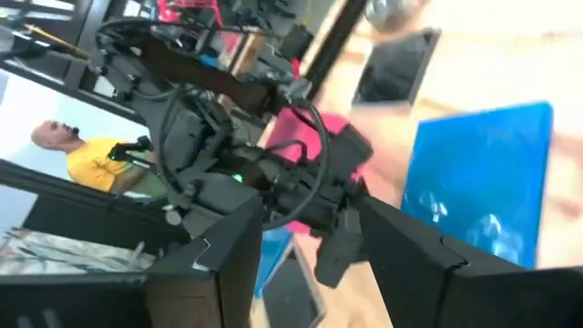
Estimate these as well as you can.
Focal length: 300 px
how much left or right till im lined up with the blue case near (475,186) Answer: right: 17.5cm
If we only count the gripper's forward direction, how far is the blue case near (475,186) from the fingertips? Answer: 17.3cm
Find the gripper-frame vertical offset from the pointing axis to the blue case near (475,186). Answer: down: 7.1cm
